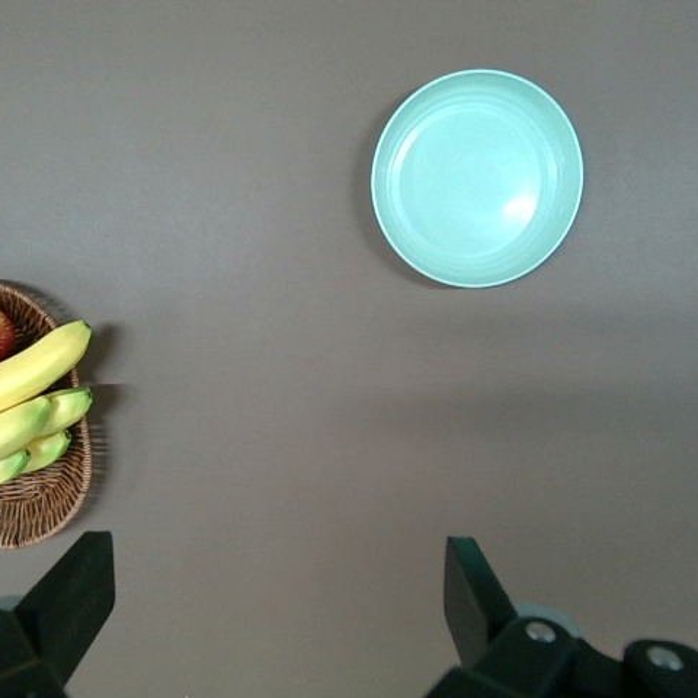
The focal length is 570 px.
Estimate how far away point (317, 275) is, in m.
0.56
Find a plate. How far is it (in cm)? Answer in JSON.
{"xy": [477, 176], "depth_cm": 54.3}
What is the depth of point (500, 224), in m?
0.55
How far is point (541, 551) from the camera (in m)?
0.60
